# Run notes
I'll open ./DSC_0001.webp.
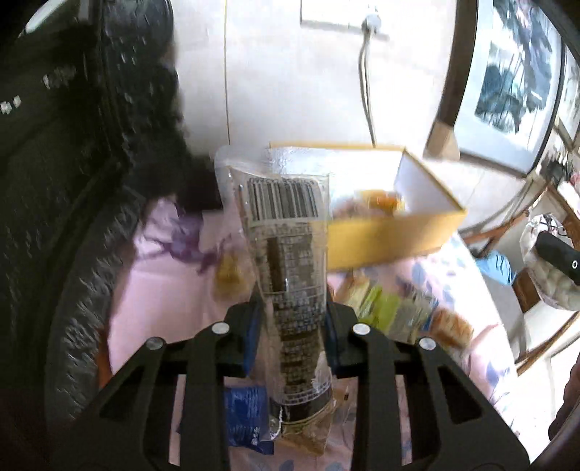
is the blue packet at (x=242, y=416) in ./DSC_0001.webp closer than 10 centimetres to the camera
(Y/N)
N
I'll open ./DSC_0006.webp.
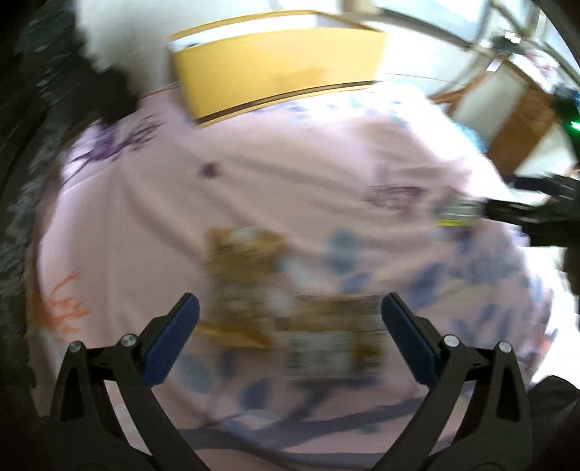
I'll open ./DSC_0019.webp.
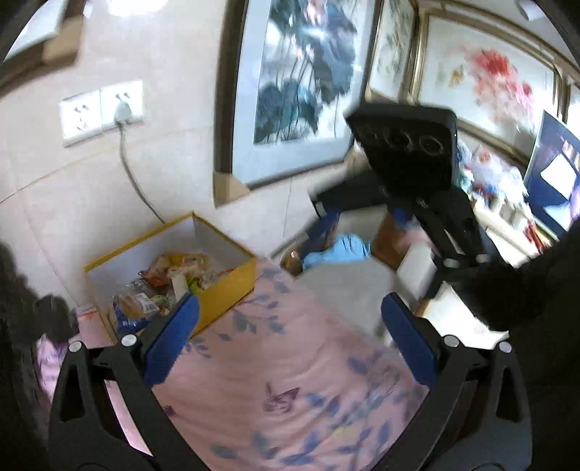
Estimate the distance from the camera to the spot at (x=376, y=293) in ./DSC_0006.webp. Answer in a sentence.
The distance between the lens and the spot at (x=376, y=293) in ./DSC_0006.webp is 18.1 centimetres.
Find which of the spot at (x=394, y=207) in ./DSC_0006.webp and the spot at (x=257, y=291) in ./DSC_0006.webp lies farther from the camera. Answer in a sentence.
Between the spot at (x=257, y=291) in ./DSC_0006.webp and the spot at (x=394, y=207) in ./DSC_0006.webp, the one that lies farther from the camera is the spot at (x=394, y=207) in ./DSC_0006.webp.
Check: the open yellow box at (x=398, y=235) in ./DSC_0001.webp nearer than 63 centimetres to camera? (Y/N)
Y
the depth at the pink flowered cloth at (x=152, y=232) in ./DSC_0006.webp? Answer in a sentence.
Measured from the camera, the pink flowered cloth at (x=152, y=232) in ./DSC_0006.webp is 19.7 centimetres away.
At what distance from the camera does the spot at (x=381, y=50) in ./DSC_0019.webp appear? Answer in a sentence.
The camera sees the spot at (x=381, y=50) in ./DSC_0019.webp at a depth of 76.5 centimetres.
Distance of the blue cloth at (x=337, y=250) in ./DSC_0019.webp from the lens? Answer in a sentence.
The camera depth at the blue cloth at (x=337, y=250) in ./DSC_0019.webp is 101.8 centimetres.
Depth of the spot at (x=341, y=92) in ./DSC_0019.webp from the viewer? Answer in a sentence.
As far as I can tell, the spot at (x=341, y=92) in ./DSC_0019.webp is 67.8 centimetres from the camera.
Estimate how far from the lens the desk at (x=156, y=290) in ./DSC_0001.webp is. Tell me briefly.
The depth of the desk at (x=156, y=290) in ./DSC_0001.webp is 29.6 centimetres.
